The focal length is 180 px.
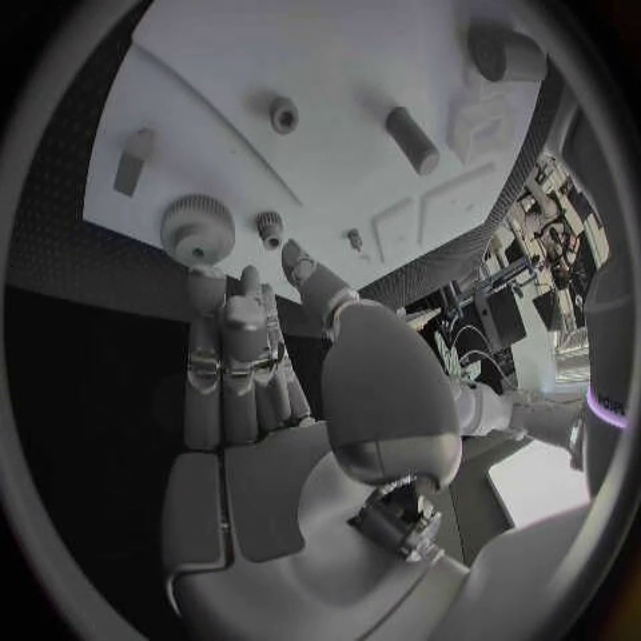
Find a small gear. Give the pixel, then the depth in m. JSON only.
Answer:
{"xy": [271, 234], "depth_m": 0.134}

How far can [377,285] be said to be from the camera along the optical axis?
0.376 metres

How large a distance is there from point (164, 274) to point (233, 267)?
0.252 ft

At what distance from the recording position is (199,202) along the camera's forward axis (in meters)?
0.098

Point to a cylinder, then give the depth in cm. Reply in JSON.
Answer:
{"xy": [411, 140], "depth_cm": 7.0}

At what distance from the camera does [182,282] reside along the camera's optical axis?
169mm

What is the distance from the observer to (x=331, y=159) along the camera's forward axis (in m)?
0.100

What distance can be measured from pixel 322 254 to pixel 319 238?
28mm

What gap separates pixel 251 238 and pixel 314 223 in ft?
0.199

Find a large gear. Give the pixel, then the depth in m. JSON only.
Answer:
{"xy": [196, 226], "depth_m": 0.103}

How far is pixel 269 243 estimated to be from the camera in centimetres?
14.0

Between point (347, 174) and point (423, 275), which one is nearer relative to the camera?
point (347, 174)

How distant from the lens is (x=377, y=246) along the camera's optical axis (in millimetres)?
232

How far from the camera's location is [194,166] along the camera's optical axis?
0.081 metres

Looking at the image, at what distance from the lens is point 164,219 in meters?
0.095

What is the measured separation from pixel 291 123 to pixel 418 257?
315 mm

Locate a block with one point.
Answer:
[135, 162]

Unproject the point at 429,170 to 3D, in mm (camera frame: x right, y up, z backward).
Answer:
(62, 65, -73)

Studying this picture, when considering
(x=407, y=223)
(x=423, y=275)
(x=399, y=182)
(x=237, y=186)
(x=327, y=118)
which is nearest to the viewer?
(x=327, y=118)

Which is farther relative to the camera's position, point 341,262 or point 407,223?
point 341,262

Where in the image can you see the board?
[334,55]

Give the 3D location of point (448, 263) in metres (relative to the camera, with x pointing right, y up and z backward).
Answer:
(0.344, 0.116, -0.384)

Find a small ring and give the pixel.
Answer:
[282, 116]
